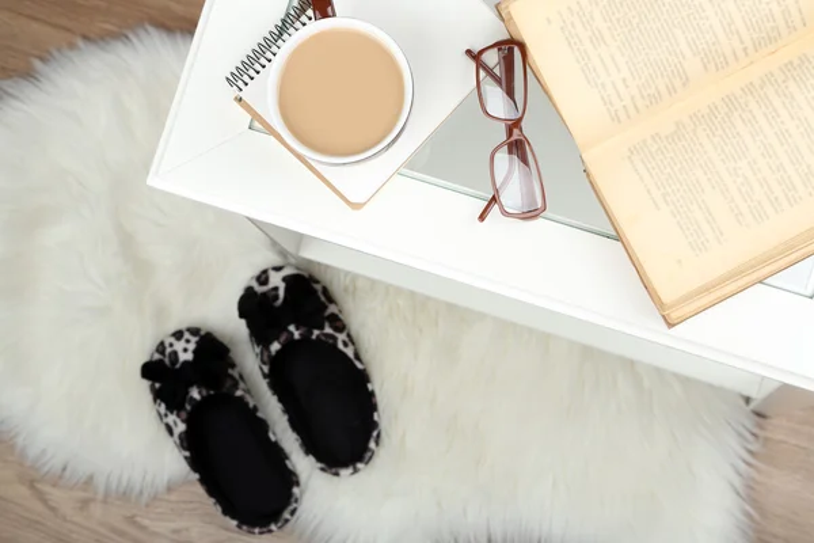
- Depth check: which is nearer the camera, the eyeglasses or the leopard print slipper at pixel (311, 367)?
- the eyeglasses
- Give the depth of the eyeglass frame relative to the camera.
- ~35.8 inches
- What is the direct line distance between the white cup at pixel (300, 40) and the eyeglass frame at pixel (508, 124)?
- ~6.7 inches
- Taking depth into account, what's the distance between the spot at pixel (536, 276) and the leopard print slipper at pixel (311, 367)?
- ~16.6 inches
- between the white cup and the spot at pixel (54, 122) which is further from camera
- the spot at pixel (54, 122)
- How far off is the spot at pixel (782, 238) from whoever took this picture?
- ~32.8 inches
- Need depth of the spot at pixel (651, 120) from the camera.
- ~33.4 inches
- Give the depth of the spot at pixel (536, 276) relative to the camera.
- ~36.5 inches
